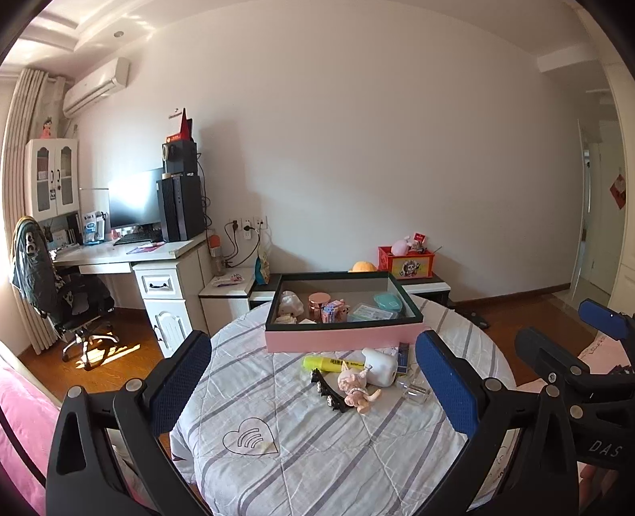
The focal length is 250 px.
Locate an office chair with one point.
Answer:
(64,293)

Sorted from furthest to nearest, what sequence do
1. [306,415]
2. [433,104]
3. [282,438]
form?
[433,104] > [306,415] > [282,438]

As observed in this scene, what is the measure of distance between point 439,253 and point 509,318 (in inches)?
35.75

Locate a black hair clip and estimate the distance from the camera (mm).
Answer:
(326, 391), 316 mm

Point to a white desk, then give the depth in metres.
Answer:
(129, 253), 1.088 metres

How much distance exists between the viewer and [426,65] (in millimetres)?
1291

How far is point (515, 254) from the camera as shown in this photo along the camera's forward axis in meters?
1.72

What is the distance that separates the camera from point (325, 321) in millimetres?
471

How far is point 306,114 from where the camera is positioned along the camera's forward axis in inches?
55.01

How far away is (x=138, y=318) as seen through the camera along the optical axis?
1727 mm

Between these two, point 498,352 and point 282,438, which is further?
point 498,352

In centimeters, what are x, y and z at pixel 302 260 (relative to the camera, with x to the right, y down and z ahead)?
(-9.8, 1.9, 165.9)

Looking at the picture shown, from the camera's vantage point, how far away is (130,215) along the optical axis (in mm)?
1350

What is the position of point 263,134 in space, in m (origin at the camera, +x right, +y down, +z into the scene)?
(-0.341, -0.796, 1.419)

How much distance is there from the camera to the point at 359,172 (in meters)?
1.51

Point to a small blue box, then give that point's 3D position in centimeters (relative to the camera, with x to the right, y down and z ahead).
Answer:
(403, 353), at (14.6, 16.0, 37.7)

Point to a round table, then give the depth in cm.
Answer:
(317,457), 21.4 cm

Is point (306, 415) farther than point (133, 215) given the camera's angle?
No

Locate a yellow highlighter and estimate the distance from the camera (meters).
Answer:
(328,364), 0.364 meters

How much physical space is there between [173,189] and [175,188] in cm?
1.2

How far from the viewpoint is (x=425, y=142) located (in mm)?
1466

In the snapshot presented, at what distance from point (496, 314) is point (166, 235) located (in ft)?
8.24

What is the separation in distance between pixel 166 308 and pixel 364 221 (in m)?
1.32
